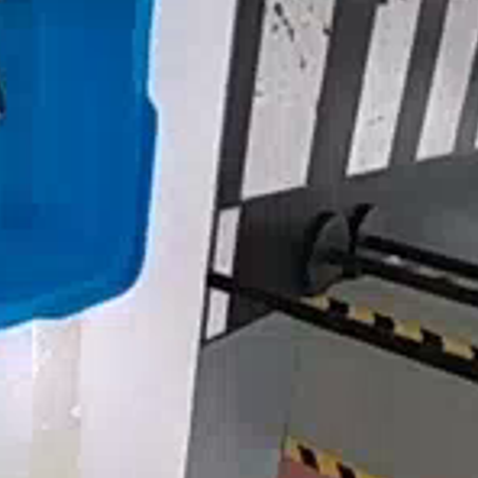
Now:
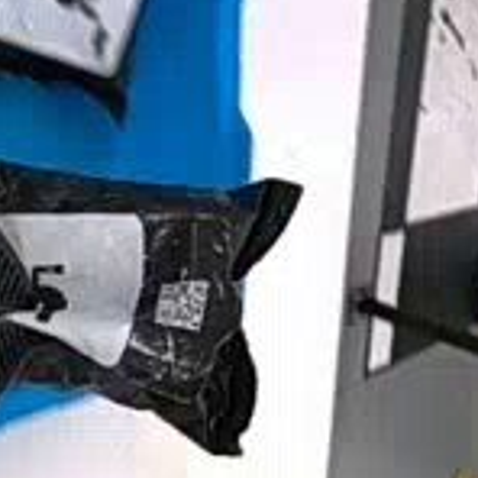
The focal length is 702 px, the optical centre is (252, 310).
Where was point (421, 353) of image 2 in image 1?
[256, 321]
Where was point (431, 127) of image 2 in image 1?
[264, 112]
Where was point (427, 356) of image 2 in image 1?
[262, 324]
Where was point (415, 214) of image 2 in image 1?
[249, 193]
